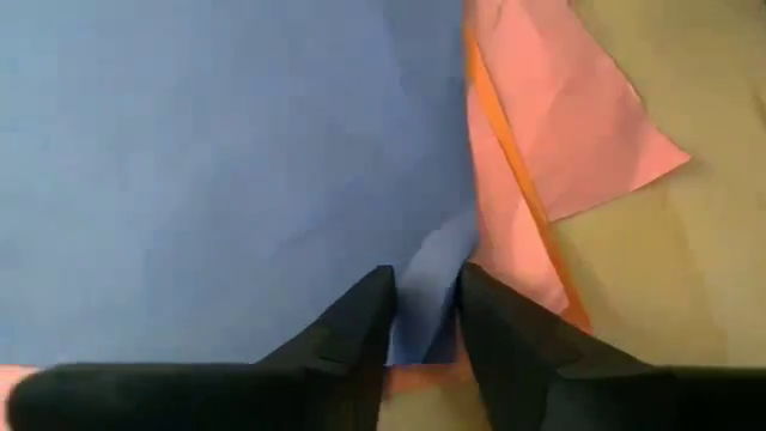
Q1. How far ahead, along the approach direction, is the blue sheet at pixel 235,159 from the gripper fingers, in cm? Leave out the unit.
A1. 2.7

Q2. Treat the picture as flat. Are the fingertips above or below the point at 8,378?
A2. above

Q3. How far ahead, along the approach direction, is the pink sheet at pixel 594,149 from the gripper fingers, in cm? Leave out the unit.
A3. 1.6

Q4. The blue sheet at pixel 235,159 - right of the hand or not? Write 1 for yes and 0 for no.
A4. 0

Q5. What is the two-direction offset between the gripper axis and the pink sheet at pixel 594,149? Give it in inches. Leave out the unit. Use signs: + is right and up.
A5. [2.0, 1.4]

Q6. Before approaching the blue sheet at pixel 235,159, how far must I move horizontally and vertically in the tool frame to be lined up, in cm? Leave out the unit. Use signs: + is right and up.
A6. [-5.9, 3.1]

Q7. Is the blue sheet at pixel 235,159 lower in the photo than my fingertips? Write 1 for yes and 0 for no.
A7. 0

